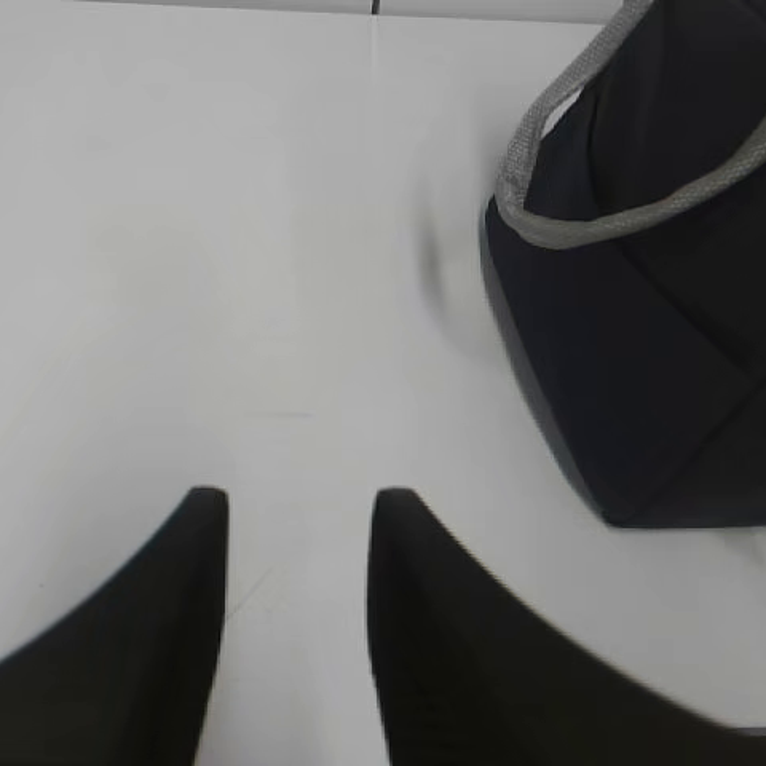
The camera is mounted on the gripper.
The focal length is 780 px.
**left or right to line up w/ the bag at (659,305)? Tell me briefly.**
Right.

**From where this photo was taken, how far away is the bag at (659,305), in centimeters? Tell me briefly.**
33.8 centimetres, roughly.

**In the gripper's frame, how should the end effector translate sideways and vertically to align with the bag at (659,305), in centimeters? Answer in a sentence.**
The gripper should go 15.4 centimetres to the right and 2.8 centimetres down.

